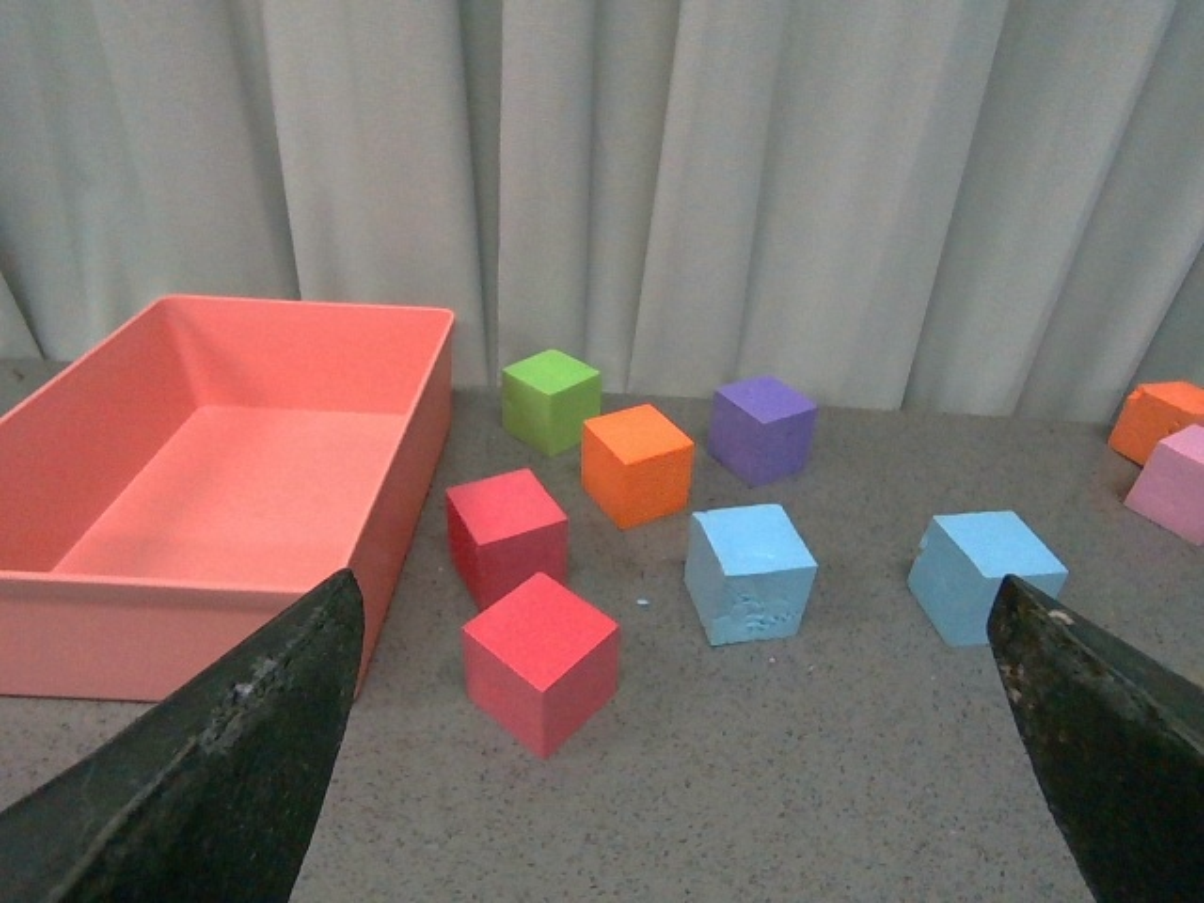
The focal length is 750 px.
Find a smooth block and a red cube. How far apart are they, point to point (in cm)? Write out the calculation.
Smooth block: at (540, 649), depth ~ 37.8 cm
Red cube: at (508, 527), depth ~ 45.6 cm
Offset across the image ~ 6.0 cm
Depth offset = 45.6 - 37.8 = 7.8 cm
Straight-line distance = sqrt(offset across the image**2 + depth offset**2) = sqrt(6.0**2 + 7.8**2) = 9.8 cm
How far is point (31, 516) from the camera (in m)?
0.465
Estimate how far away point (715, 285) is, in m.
0.658
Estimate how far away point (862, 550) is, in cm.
55.0
